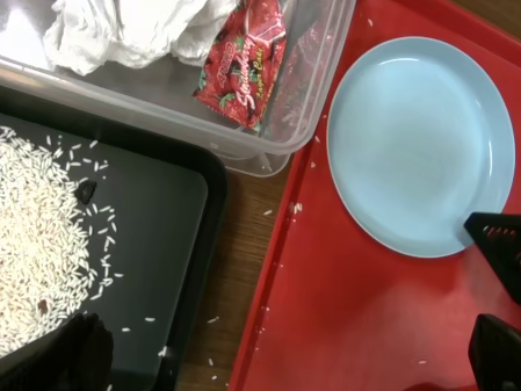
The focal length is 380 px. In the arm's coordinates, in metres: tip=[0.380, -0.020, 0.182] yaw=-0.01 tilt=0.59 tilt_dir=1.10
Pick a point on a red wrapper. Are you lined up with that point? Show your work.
Red wrapper: at (245, 56)
Spot straight below the gripper: (215, 262)
Error right in the picture ≈ 0.016 m
Error up in the picture ≈ 0.150 m
Picture right, in the arm's axes = (cos(yaw), sin(yaw)) = (cos(-0.01), sin(-0.01)) = (1.000, -0.010)
Picture up, in the arm's axes = (-sin(yaw), cos(yaw)) = (0.010, 1.000)
Move = error right × picture right + error up × picture up = 0.016 × (1.000, -0.010) + 0.150 × (0.010, 1.000) = (0.018, 0.150) m
Target = tip + move = (0.380, -0.020) + (0.018, 0.150) = (0.398, 0.130) m
Length of the move = √(0.018² + 0.150²) = 0.151 m
Lined up (within 0.02 m)? 0.151 ≥ 0.02, so no
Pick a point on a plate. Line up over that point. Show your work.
Plate: at (420, 146)
Spot straight below the gripper: (215, 262)
Error right in the picture ≈ 0.176 m
Error up in the picture ≈ 0.098 m
Picture right, in the arm's axes = (cos(yaw), sin(yaw)) = (cos(-0.01), sin(-0.01)) = (1.000, -0.010)
Picture up, in the arm's axes = (-sin(yaw), cos(yaw)) = (0.010, 1.000)
Move = error right × picture right + error up × picture up = 0.176 × (1.000, -0.010) + 0.098 × (0.010, 1.000) = (0.177, 0.096) m
Target = tip + move = (0.380, -0.020) + (0.177, 0.096) = (0.557, 0.076) m
Length of the move = √(0.177² + 0.096²) = 0.201 m
Lined up already (within 0.02 m)? 0.201 ≥ 0.02, so no
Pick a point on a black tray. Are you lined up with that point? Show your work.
Black tray: at (165, 186)
Spot straight below the gripper: (215, 262)
Error right in the picture ≈ -0.037 m
Error up in the picture ≈ 0.056 m
Picture right, in the arm's axes = (cos(yaw), sin(yaw)) = (cos(-0.01), sin(-0.01)) = (1.000, -0.010)
Picture up, in the arm's axes = (-sin(yaw), cos(yaw)) = (0.010, 1.000)
Move = error right × picture right + error up × picture up = -0.037 × (1.000, -0.010) + 0.056 × (0.010, 1.000) = (-0.036, 0.056) m
Target = tip + move = (0.380, -0.020) + (-0.036, 0.056) = (0.344, 0.036) m
Length of the move = √((-0.036)² + 0.056²) = 0.067 m
Lined up (within 0.02 m)? 0.067 ≥ 0.02, so no
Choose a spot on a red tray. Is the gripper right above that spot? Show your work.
Red tray: at (363, 313)
Spot straight below the gripper: (215, 262)
Error right in the picture ≈ 0.121 m
Error up in the picture ≈ -0.044 m
Picture right, in the arm's axes = (cos(yaw), sin(yaw)) = (cos(-0.01), sin(-0.01)) = (1.000, -0.010)
Picture up, in the arm's axes = (-sin(yaw), cos(yaw)) = (0.010, 1.000)
Move = error right × picture right + error up × picture up = 0.121 × (1.000, -0.010) + (-0.044) × (0.010, 1.000) = (0.121, -0.045) m
Target = tip + move = (0.380, -0.020) + (0.121, -0.045) = (0.501, -0.065) m
Length of the move = √(0.121² + (-0.045)²) = 0.129 m
Lined up (within 0.02 m)? 0.129 ≥ 0.02, so no
